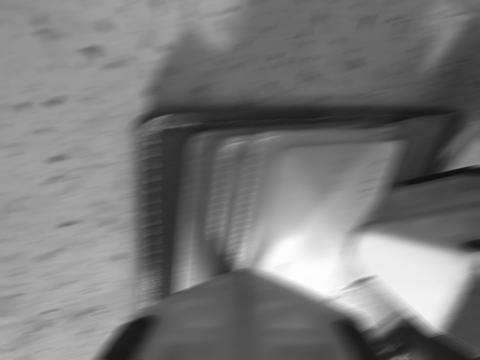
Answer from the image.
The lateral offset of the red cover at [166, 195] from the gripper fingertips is 1.9 centimeters to the left.
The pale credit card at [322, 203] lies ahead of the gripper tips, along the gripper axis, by 1.6 centimeters.
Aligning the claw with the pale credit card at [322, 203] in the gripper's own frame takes 2.6 centimeters to the right and 2.1 centimeters up.
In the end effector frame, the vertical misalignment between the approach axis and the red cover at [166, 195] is 3.7 centimeters up.
